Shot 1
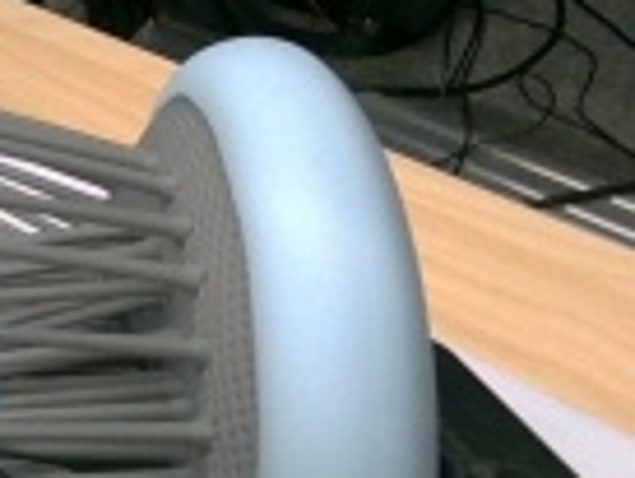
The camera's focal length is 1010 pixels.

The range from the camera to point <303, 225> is 7.9 centimetres.
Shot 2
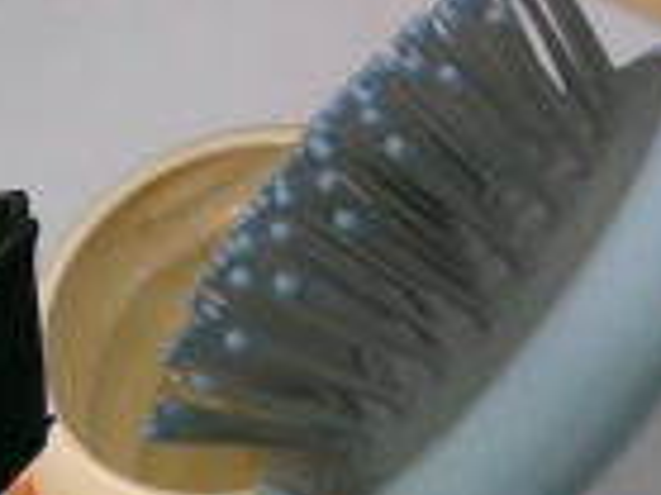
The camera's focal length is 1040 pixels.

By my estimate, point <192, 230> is 24.2 centimetres from the camera.
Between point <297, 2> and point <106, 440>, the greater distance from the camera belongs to point <297, 2>.
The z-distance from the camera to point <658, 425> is 27.5 centimetres.
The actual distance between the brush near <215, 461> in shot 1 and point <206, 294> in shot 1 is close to 1.4 centimetres.
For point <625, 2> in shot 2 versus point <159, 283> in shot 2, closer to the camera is point <159, 283> in shot 2.
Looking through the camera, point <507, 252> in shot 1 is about 47.1 centimetres away.
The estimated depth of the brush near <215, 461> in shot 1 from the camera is 7.9 centimetres.
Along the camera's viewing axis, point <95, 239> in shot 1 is 8.8 centimetres out.
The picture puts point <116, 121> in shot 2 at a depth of 37.8 centimetres.
